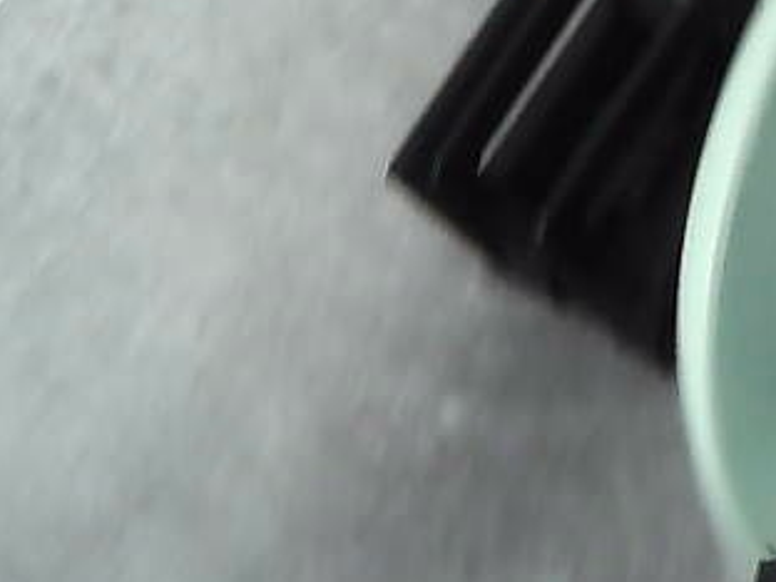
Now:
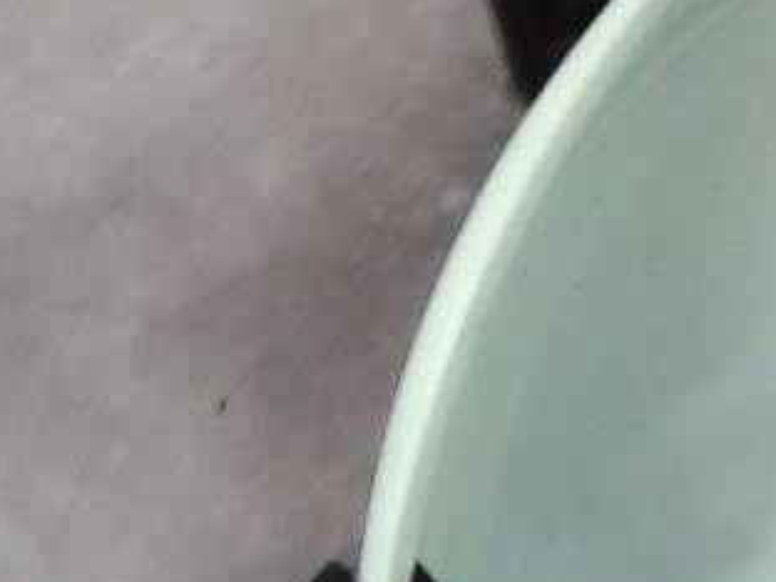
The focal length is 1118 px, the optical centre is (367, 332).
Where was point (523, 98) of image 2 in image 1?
[504, 272]
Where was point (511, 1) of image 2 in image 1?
[422, 193]
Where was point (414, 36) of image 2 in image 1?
[387, 240]
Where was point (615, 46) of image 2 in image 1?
moved
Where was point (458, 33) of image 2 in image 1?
[430, 224]
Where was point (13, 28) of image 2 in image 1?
[34, 344]
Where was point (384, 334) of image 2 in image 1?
out of view
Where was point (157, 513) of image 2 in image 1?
out of view
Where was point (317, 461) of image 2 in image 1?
out of view
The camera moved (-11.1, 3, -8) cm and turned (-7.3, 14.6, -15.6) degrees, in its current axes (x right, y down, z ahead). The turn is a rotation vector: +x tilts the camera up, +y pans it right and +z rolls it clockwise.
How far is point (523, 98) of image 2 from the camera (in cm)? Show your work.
Match in image 1: (504, 272)
Lens distortion: small
Without the rotation = (504, 272) rotated by (7.3, -14.6, 15.6) degrees = (252, 129)
Shift in x = 252 - 523 = -271 px
Pixels from centre = 252 - 367 = -115 px
Depth = (focal length * move right - pixels from centre * move ahead) / shift = (1118 * (-11.1) - (-115) * (-8)) / (-271) = (-12409.8 - 920) / (-271) = -13329.8 / (-271) = 49.2 cm
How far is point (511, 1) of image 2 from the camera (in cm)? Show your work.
Match in image 1: (422, 193)
Lens distortion: small
Without the rotation = (422, 193) rotated by (7.3, -14.6, 15.6) degrees = (192, 24)
Shift in x = 192 - 511 = -319 px
Pixels from centre = 192 - 367 = -175 px
Depth = (focal length * move right - pixels from centre * move ahead) / shift = (1118 * (-11.1) - (-175) * (-8)) / (-319) = (-12409.8 - 1400) / (-319) = -13809.8 / (-319) = 43.3 cm
